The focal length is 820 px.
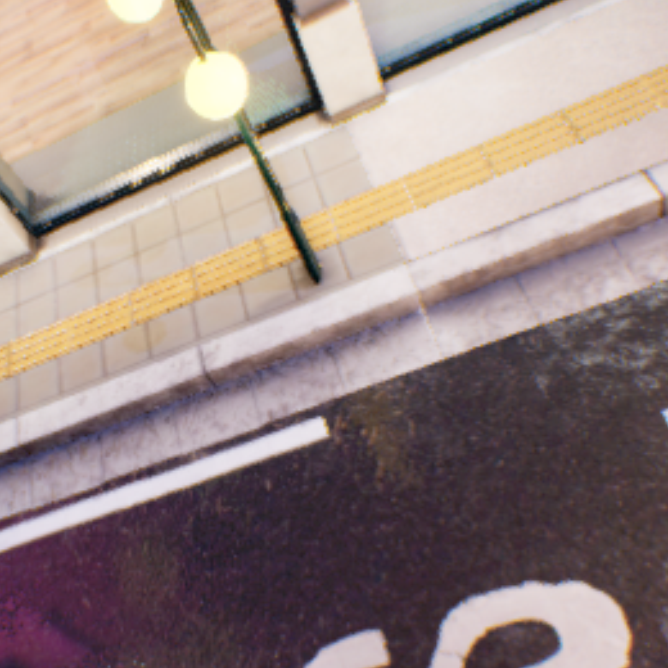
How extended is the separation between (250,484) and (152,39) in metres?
4.67

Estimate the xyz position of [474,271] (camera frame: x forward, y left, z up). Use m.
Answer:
(5.02, -0.76, 0.35)

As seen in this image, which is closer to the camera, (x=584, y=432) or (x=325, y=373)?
(x=584, y=432)

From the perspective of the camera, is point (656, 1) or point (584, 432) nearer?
point (584, 432)

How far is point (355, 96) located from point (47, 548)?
3718 millimetres

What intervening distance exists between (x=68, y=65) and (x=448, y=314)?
16.0ft

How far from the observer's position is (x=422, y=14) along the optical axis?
21.3ft

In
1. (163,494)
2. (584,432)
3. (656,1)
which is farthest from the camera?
(656,1)

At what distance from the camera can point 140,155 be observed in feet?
21.6

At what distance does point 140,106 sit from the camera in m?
6.99

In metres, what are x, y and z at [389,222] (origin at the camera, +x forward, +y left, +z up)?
(5.40, -0.30, 0.70)

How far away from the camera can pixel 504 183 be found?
5314 mm

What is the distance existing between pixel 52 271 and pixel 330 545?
3145 mm

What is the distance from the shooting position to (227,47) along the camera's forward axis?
7.08m

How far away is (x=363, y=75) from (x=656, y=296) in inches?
94.3

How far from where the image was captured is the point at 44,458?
17.5 feet

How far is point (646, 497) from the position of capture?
424 cm

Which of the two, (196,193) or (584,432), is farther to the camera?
(196,193)

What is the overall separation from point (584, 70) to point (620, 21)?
45 centimetres

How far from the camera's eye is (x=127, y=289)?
575 cm

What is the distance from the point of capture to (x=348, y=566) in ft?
14.4

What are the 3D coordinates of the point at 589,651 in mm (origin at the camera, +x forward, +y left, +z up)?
(3903, -1093, -1425)

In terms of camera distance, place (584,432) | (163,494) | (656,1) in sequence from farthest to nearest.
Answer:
1. (656,1)
2. (163,494)
3. (584,432)
